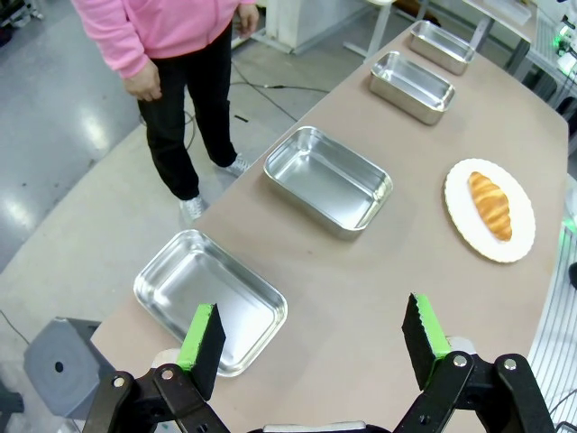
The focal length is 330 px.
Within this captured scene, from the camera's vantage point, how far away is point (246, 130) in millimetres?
1756

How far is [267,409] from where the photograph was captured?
0.387 meters

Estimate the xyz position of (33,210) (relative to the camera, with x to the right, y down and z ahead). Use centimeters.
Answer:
(-143.2, -6.0, 144.9)

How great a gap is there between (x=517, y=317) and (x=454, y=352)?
1.713 ft

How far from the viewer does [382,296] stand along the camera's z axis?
0.469 meters

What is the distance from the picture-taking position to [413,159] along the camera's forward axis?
592 millimetres

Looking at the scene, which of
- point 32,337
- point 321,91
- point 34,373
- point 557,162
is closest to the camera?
point 557,162

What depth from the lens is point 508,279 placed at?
0.493 meters

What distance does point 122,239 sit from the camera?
143.9 centimetres

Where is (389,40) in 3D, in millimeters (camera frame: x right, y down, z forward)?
(808, -1455, 2270)

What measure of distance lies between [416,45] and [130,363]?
0.942 m

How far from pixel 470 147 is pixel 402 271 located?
0.347 m

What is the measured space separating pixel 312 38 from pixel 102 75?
1.552 m

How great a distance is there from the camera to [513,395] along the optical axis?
6.9 cm

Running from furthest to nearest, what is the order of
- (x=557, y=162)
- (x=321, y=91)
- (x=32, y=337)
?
(x=321, y=91) > (x=32, y=337) > (x=557, y=162)

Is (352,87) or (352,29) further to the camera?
(352,29)

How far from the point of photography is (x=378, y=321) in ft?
1.481

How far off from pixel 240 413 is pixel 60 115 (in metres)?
2.241

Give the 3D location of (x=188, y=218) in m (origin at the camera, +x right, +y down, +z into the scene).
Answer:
(-0.461, -0.012, 1.470)

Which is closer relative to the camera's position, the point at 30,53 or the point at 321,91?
the point at 321,91

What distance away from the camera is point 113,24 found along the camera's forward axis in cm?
54.5

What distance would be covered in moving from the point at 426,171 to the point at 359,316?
309 mm

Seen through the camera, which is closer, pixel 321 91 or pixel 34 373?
pixel 34 373
